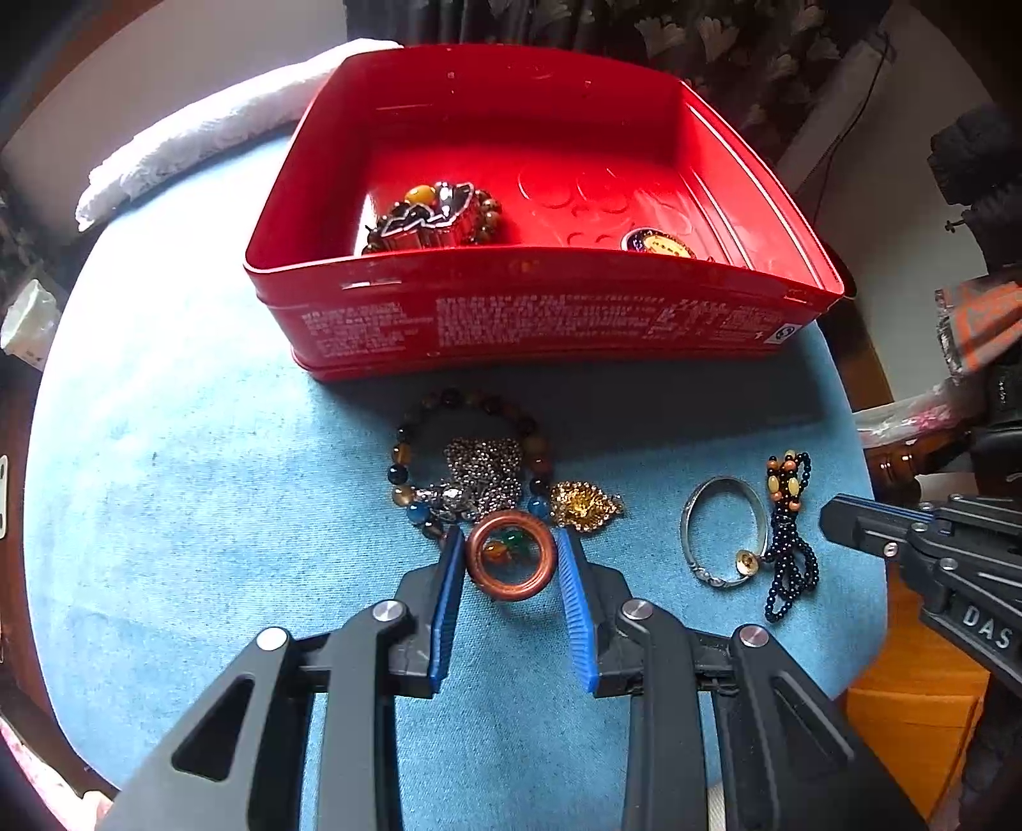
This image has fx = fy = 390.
4 centimeters of clearance, enough for the gold pendant at (580, 506)? Yes or no?
=> Yes
Which has the larger depth value, the red tin or the gold pendant at (580, 506)? Reply in plain English.
=> The more distant is the red tin.
Depth of the blue cloth from the viewer? (in centimeters) Round it. Reply in plain English.
=> Its depth is about 13 centimeters.
Quick check: how far is the red tin at (591, 151) from the blue cloth at (207, 495)? (in centimeters) Round it. Reply in plain English.
=> Close to 32 centimeters.
